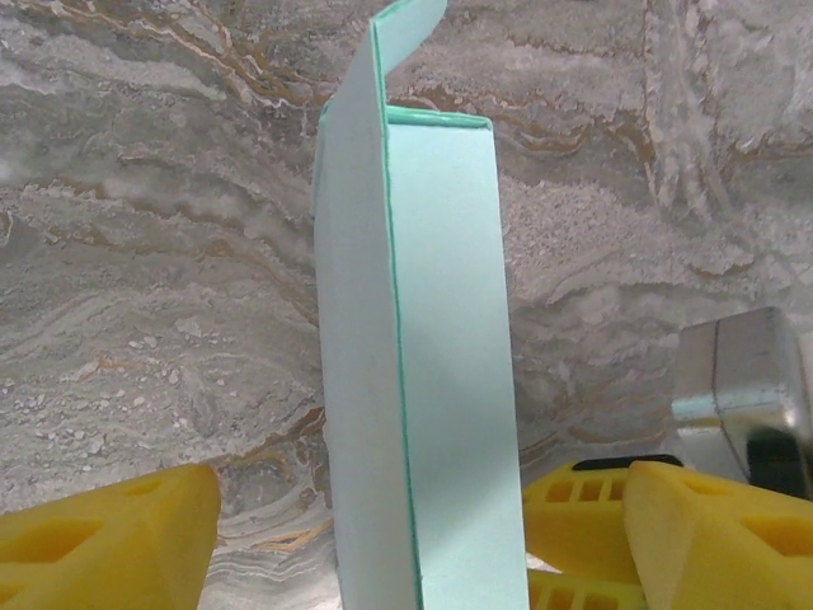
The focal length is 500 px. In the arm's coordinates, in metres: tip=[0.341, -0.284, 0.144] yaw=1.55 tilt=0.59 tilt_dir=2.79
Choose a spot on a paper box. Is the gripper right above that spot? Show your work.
Paper box: at (438, 381)
Where the gripper would land: (403, 473)
Gap right in the picture ≈ 0.009 m
Gap up in the picture ≈ 0.020 m
Picture right, in the arm's axes = (cos(yaw), sin(yaw)) = (cos(1.55), sin(1.55)) = (0.021, 1.000)
Picture up, in the arm's axes = (-sin(yaw), cos(yaw)) = (-1.000, 0.021)
Move = gap right × picture right + gap up × picture up = 0.009 × (0.021, 1.000) + 0.020 × (-1.000, 0.021) = (-0.020, 0.009) m
New position = tip + move = (0.341, -0.284) + (-0.020, 0.009) = (0.321, -0.275) m
Distance to move = √((-0.020)² + 0.009²) = 0.022 m
Lined up (within 0.02 m)? 0.022 ≥ 0.02, so no
